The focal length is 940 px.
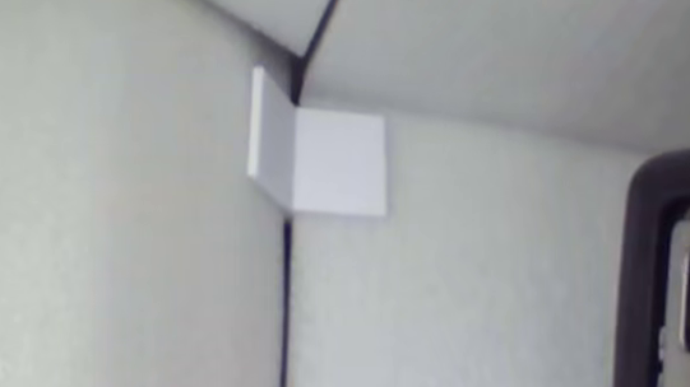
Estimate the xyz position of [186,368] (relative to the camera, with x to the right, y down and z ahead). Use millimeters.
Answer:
(-81, 90, 510)

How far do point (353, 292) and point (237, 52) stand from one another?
171mm

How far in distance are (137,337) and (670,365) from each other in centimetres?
27.7

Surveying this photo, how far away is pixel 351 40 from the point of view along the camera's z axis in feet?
2.02

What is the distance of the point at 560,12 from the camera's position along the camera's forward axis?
56.9 centimetres

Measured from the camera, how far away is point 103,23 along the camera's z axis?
0.54 metres

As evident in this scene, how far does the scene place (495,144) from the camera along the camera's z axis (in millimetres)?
680

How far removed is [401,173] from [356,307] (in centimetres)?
10.2

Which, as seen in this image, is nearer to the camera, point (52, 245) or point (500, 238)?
point (52, 245)

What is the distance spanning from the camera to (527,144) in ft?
2.25

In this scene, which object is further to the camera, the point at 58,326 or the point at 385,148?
the point at 385,148

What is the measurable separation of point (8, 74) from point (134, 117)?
0.07 meters

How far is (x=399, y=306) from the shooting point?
2.030ft

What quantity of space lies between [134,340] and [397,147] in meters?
0.25

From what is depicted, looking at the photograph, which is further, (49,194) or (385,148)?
(385,148)

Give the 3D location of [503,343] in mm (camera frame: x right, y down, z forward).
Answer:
(104, 100, 624)

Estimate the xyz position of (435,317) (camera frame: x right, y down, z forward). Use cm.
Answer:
(5.9, 8.2, 62.1)

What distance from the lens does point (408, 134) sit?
66.9 cm

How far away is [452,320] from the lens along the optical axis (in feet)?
2.04

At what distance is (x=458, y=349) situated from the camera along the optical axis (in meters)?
0.61

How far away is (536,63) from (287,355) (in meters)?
0.25
